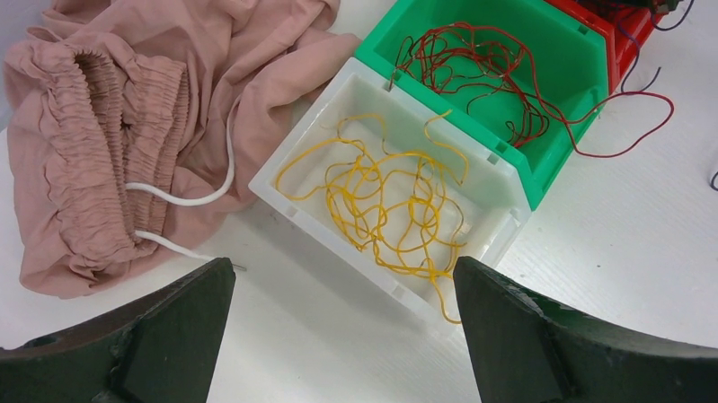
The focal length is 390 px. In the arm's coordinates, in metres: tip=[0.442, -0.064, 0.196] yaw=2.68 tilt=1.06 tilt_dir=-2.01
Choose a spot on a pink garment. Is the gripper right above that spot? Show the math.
Pink garment: pixel (128, 76)
Where the gripper would land: (353, 277)
Gap right in the picture ≈ -0.169 m
Gap up in the picture ≈ 0.151 m
Picture right, in the arm's axes = (cos(yaw), sin(yaw)) = (cos(2.68), sin(2.68)) = (-0.895, 0.445)
Picture up, in the arm's axes = (-sin(yaw), cos(yaw)) = (-0.445, -0.895)
Move = gap right · picture right + gap up · picture up = -0.169 · (-0.895, 0.445) + 0.151 · (-0.445, -0.895) = (0.084, -0.210) m
New position = tip + move = (0.442, -0.064) + (0.084, -0.210) = (0.526, -0.274) m
Length of the move = √(0.084² + (-0.210)²) = 0.226 m
Lined up (within 0.02 m)? 0.226 ≥ 0.02, so no
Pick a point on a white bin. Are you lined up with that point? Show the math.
White bin: pixel (491, 197)
Where the gripper would land: (353, 277)
Gap right in the picture ≈ 0.110 m
Gap up in the picture ≈ 0.060 m
Picture right, in the arm's axes = (cos(yaw), sin(yaw)) = (cos(2.68), sin(2.68)) = (-0.895, 0.445)
Picture up, in the arm's axes = (-sin(yaw), cos(yaw)) = (-0.445, -0.895)
Move = gap right · picture right + gap up · picture up = 0.110 · (-0.895, 0.445) + 0.060 · (-0.445, -0.895) = (-0.125, -0.005) m
New position = tip + move = (0.442, -0.064) + (-0.125, -0.005) = (0.317, -0.069) m
Length of the move = √((-0.125)² + (-0.005)²) = 0.125 m
Lined up (within 0.02 m)? 0.125 ≥ 0.02, so no
